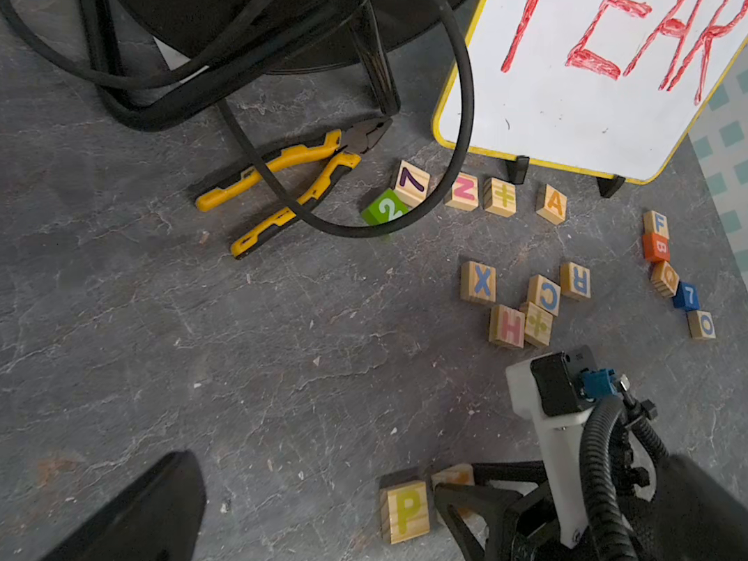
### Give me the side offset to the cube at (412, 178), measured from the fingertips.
1.1 cm left

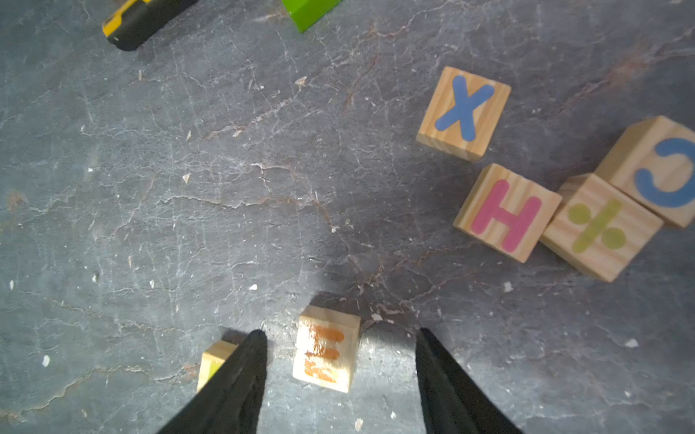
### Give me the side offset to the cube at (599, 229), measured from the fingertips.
10.4 cm right

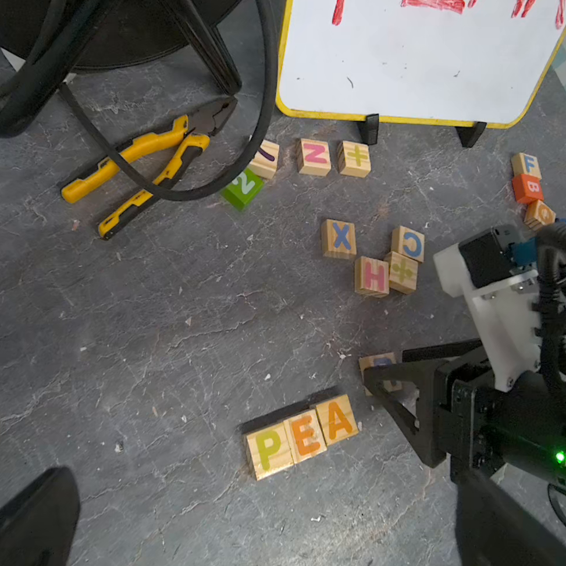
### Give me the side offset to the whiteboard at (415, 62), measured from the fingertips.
15.1 cm right

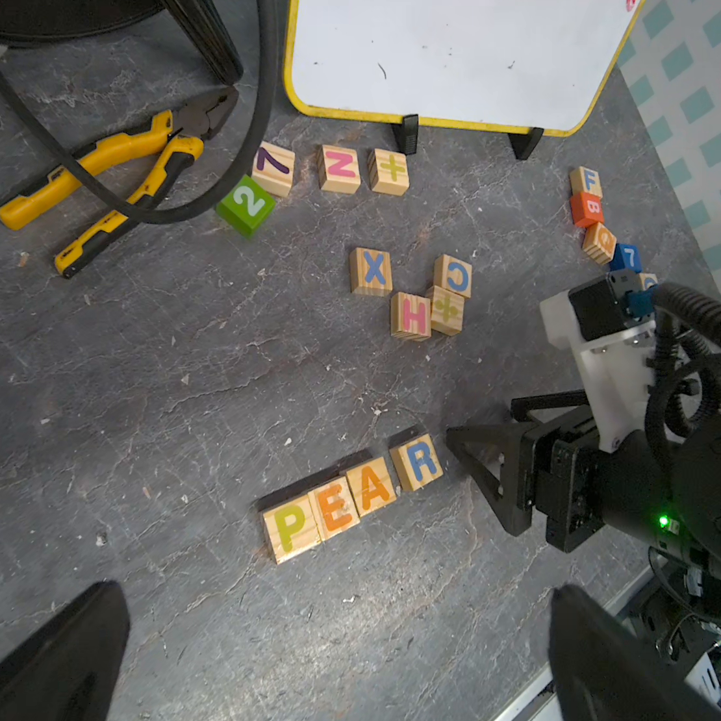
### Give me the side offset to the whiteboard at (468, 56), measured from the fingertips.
11.0 cm right

